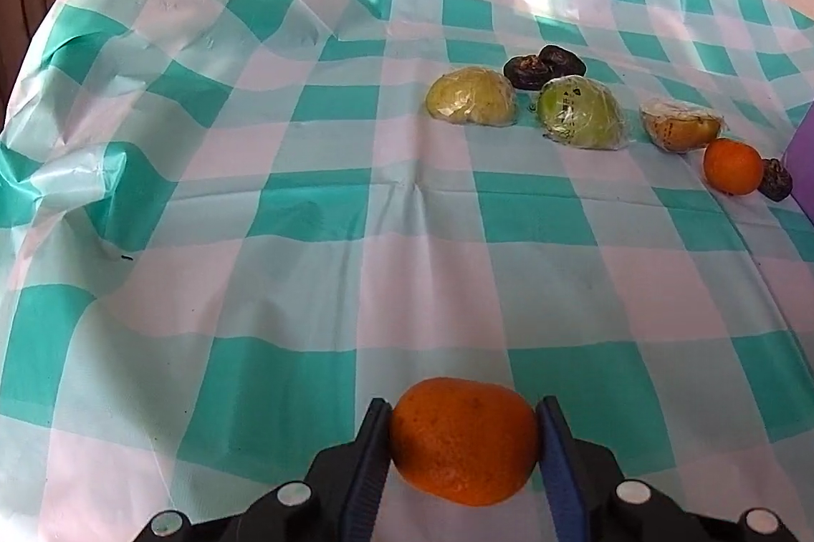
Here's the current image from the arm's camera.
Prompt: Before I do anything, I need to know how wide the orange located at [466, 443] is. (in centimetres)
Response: 3.7 cm.

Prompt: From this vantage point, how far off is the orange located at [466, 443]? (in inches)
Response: 3.9 in.

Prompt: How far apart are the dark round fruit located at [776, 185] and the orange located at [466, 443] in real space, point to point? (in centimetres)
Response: 32.0 cm.

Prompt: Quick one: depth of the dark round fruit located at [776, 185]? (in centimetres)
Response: 27.2 cm.

